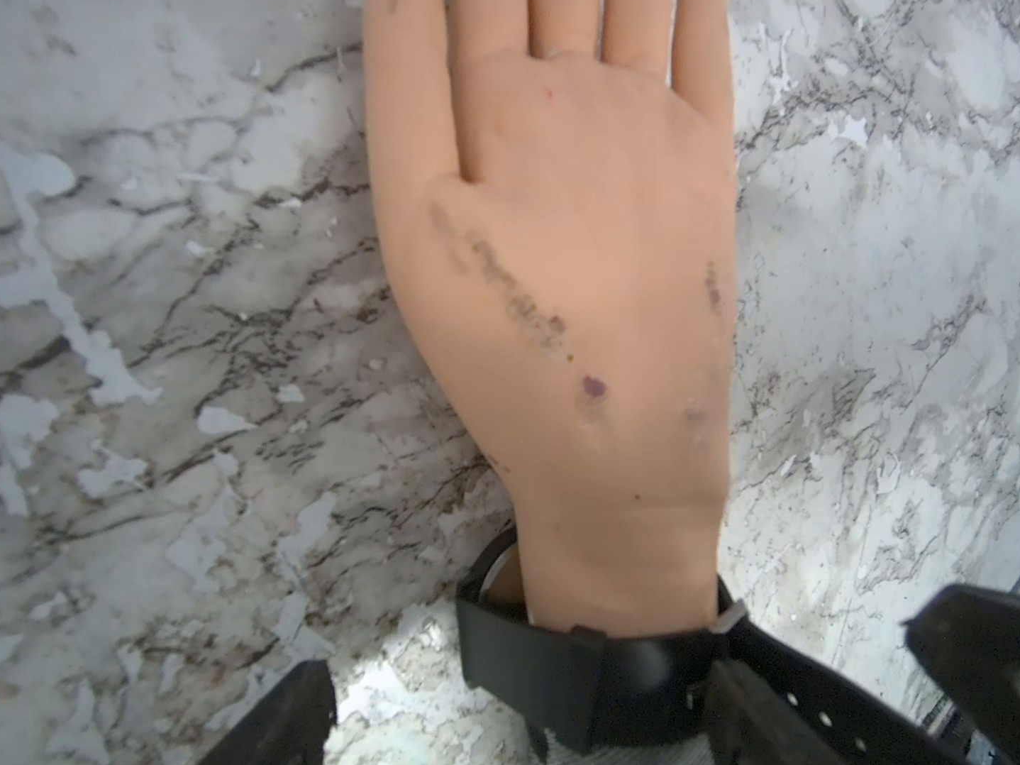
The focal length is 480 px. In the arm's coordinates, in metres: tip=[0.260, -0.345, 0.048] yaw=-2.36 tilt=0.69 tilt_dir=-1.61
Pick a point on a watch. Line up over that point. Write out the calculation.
Watch: at (612, 691)
Spot straight below the gripper: (470, 641)
Gap right in the picture ~ 0.018 m
Gap up in the picture ~ -0.002 m
Picture right, in the arm's axes = (cos(yaw), sin(yaw)) = (cos(-2.36), sin(-2.36)) = (-0.710, -0.704)
Picture up, in the arm's axes = (-sin(yaw), cos(yaw)) = (0.704, -0.710)
Move = gap right * picture right + gap up * picture up = 0.018 * (-0.710, -0.704) + (-0.002) * (0.704, -0.710) = (-0.014, -0.011) m
Goal = tip + move = (0.260, -0.345) + (-0.014, -0.011) = (0.246, -0.356) m
Distance to move = sqrt((-0.014)**2 + (-0.011)**2) = 0.018 m
Lined up before the move (within 0.02 m)? 0.018 < 0.02, so yes
